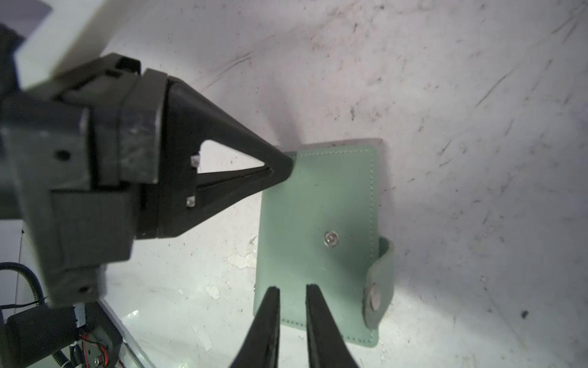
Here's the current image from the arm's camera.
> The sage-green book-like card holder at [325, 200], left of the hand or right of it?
Should be right.
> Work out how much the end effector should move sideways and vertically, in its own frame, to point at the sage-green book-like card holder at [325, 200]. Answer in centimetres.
Move the gripper 2.1 cm right and 2.1 cm up.
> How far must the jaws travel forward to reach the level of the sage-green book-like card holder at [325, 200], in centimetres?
4.6 cm.
